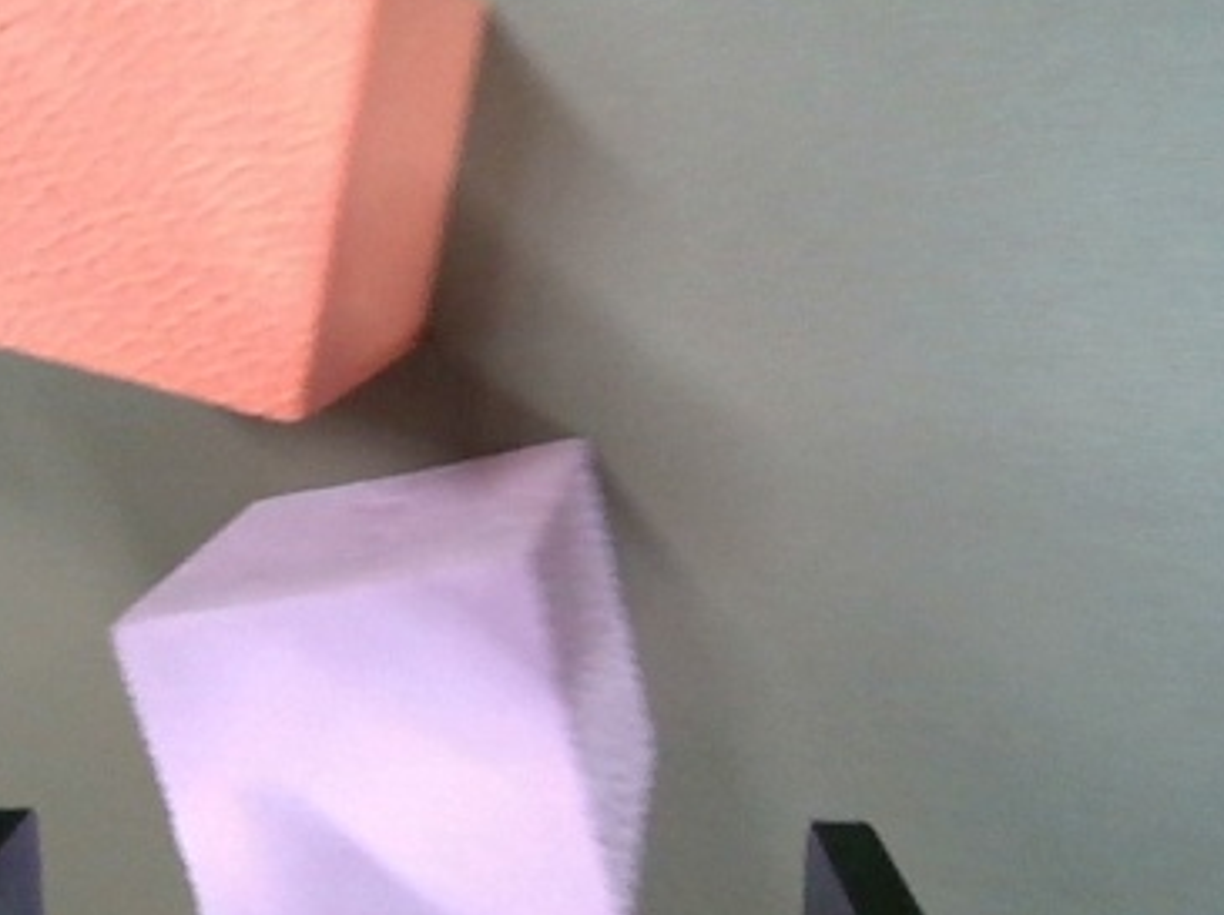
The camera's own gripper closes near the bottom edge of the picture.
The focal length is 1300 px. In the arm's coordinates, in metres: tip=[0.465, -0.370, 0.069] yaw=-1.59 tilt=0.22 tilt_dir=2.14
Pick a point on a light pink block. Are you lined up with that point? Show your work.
Light pink block: pixel (400, 752)
Where the gripper would land: (451, 827)
Gap right in the picture ≈ -0.006 m
Gap up in the picture ≈ 0.011 m
Picture right, in the arm's axes = (cos(yaw), sin(yaw)) = (cos(-1.59), sin(-1.59)) = (-0.019, -1.000)
Picture up, in the arm's axes = (-sin(yaw), cos(yaw)) = (1.000, -0.019)
Move = gap right × picture right + gap up × picture up = -0.006 × (-0.019, -1.000) + 0.011 × (1.000, -0.019) = (0.011, 0.006) m
Target = tip + move = (0.465, -0.370) + (0.011, 0.006) = (0.476, -0.364) m
Distance to move = √(0.011² + 0.006²) = 0.013 m
Lined up (within 0.02 m)? 0.013 < 0.02, so yes
